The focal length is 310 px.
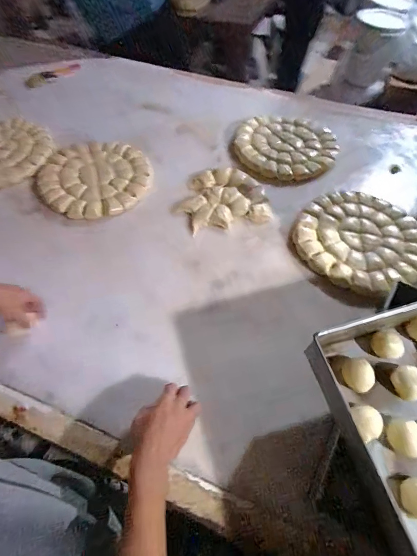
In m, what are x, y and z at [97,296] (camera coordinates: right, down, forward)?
(-0.244, 0.041, 0.693)

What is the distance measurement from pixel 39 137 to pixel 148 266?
542 mm

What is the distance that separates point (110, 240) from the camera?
0.77 m

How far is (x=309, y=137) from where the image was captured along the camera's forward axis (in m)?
0.92

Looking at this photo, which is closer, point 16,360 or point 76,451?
point 76,451

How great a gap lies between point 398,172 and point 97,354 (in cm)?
90.4

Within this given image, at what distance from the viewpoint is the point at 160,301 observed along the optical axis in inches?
26.12

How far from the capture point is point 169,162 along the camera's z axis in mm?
1171

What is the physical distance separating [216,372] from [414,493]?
34.0cm

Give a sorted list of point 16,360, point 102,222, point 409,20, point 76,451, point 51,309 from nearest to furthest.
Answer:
point 76,451
point 16,360
point 51,309
point 102,222
point 409,20

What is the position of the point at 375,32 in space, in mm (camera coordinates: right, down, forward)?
(1027, -1510, 1933)

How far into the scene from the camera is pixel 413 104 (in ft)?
6.87

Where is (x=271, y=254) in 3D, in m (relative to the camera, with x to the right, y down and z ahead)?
(0.143, -0.053, 0.708)

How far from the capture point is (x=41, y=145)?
90.0 cm

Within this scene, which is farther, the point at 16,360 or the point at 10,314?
the point at 16,360

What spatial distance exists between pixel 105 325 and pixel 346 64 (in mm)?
2551

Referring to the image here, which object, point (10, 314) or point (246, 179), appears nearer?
point (10, 314)

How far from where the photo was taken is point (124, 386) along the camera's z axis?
1.803 ft

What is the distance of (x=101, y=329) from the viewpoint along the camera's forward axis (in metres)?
0.63

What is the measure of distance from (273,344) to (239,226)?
286mm

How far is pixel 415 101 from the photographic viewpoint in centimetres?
207.9

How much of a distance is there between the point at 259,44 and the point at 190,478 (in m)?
2.58

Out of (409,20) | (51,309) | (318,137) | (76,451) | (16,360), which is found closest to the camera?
(76,451)
